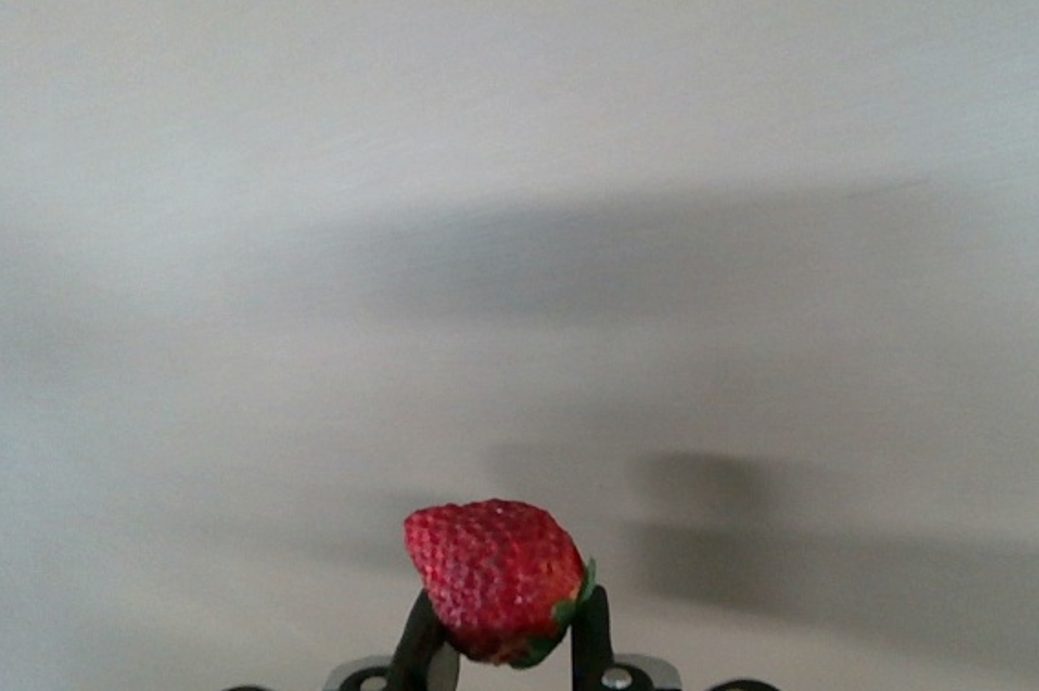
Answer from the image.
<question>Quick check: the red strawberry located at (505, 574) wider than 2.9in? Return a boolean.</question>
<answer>false</answer>
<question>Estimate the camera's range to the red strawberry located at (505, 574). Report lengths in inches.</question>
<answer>5.5</answer>
